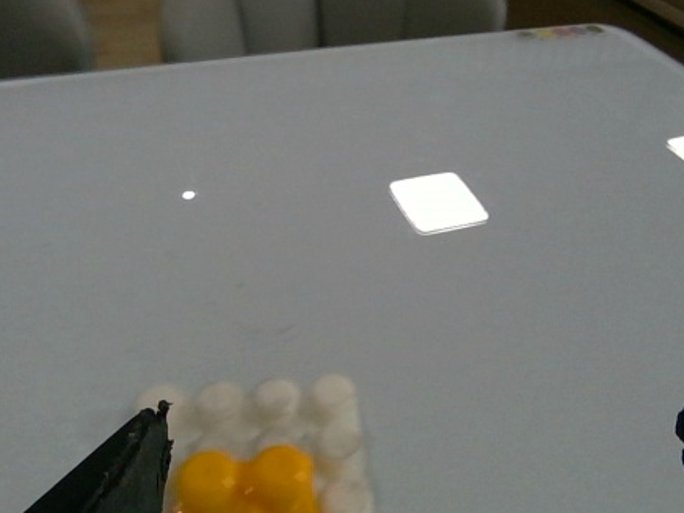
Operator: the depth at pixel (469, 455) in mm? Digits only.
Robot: 340
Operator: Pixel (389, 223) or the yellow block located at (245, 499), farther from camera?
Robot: pixel (389, 223)
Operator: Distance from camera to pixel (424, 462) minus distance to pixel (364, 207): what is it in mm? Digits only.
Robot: -163
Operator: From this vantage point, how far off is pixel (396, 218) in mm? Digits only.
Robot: 490
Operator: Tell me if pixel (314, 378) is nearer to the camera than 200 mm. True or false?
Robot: false
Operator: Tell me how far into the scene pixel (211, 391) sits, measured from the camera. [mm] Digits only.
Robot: 330
